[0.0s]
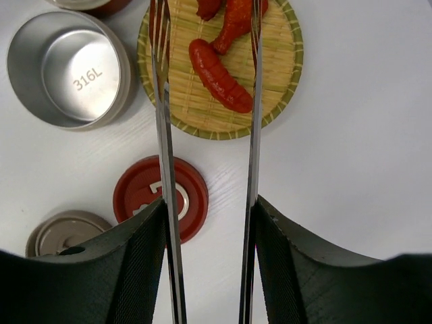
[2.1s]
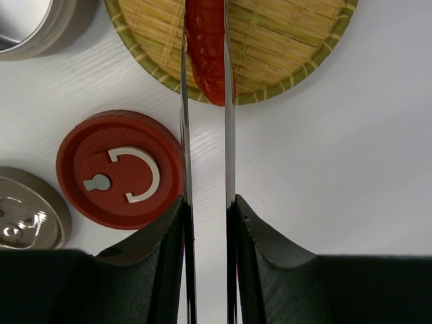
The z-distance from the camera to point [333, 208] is 27.7 cm.
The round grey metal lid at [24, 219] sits 27.0 cm from the camera.
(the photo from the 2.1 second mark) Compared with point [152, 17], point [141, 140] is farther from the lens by 4.2 cm.
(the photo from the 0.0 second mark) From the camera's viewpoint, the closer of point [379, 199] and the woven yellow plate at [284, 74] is the woven yellow plate at [284, 74].
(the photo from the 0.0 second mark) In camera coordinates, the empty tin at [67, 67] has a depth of 29.9 cm.
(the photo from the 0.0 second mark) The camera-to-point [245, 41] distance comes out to 29.2 cm.
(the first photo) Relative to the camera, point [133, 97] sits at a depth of 30.9 cm.
